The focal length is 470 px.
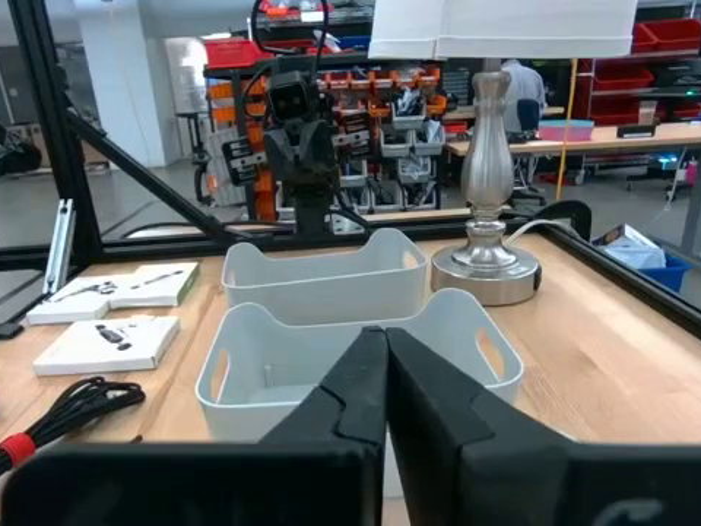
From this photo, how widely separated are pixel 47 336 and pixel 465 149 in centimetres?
213.8

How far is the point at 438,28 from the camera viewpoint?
40.3 centimetres

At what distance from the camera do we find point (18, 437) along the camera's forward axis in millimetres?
323

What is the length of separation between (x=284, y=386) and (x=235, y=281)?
0.133 metres

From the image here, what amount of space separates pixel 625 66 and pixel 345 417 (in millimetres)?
4584

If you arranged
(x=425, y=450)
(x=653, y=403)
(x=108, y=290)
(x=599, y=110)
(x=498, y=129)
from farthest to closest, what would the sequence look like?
(x=599, y=110), (x=108, y=290), (x=498, y=129), (x=653, y=403), (x=425, y=450)

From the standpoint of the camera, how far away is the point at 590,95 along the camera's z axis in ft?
12.193

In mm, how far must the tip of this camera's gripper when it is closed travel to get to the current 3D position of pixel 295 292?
316

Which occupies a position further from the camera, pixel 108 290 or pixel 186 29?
pixel 186 29

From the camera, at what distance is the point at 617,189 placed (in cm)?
402.2

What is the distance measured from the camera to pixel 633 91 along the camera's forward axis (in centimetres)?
363.0

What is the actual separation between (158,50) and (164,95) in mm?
436

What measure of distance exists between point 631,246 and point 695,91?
190.1 cm

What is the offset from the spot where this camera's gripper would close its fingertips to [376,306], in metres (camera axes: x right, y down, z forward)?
(0.016, 0.021, 0.337)

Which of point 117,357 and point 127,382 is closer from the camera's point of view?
point 127,382

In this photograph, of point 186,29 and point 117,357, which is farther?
point 186,29

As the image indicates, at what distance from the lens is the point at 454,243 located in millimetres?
745

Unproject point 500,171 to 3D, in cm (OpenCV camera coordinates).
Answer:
(16.5, -10.0, 52.7)

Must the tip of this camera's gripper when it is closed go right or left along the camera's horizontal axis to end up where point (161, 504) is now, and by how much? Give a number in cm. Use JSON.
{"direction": "left", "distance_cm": 2.1}

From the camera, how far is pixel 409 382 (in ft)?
0.256

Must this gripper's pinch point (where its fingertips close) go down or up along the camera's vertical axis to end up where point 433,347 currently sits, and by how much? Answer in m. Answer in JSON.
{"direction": "down", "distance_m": 0.051}

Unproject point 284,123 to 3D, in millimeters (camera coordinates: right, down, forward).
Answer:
(-95, -197, 670)

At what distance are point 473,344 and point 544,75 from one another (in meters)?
4.047

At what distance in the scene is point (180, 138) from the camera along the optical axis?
16.424ft

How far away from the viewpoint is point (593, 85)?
3.743m

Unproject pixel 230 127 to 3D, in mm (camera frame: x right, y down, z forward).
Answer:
(-706, -789, 2752)

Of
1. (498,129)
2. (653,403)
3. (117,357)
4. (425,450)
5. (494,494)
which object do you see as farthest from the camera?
(498,129)
